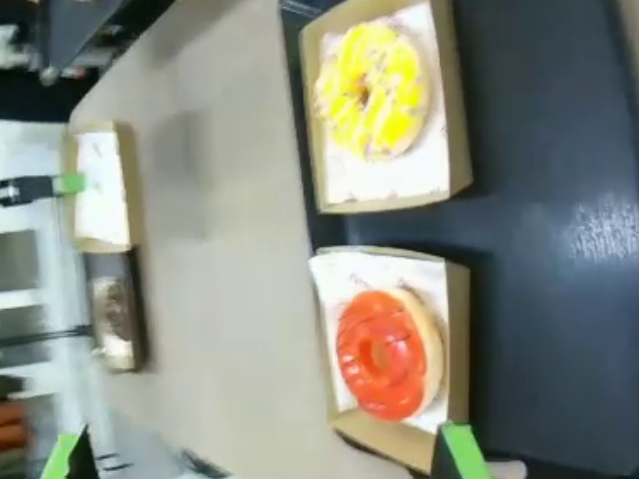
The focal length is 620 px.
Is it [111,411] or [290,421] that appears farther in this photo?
[111,411]

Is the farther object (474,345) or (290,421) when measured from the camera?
(290,421)

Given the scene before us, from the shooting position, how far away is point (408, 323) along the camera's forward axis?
0.396 meters

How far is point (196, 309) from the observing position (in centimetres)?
74.7

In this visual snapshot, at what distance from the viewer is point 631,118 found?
0.963ft

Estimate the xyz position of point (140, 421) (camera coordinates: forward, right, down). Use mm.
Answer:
(964, -293, 302)

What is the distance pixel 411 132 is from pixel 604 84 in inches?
5.00

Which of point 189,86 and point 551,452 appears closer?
point 551,452

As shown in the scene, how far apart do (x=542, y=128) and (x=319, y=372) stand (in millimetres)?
306

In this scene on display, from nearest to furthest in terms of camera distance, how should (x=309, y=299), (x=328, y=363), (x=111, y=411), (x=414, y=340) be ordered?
(x=414, y=340) < (x=328, y=363) < (x=309, y=299) < (x=111, y=411)

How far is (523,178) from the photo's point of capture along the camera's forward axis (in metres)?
0.353

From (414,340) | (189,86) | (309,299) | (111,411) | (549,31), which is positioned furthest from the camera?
(111,411)

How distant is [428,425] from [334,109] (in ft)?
0.743

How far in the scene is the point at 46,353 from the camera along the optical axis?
12.342ft

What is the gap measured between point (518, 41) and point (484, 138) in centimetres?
6.4

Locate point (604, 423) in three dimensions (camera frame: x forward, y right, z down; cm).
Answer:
(31.7, 16.4, 10.1)

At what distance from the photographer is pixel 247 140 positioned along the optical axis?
0.609 meters

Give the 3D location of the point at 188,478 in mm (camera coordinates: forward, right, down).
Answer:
(1044, -232, 432)

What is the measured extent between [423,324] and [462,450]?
272mm

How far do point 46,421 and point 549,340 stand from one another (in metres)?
4.074

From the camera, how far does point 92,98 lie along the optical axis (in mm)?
1025

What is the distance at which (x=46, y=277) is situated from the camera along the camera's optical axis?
381.4 cm

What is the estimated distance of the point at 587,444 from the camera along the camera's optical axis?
326 millimetres
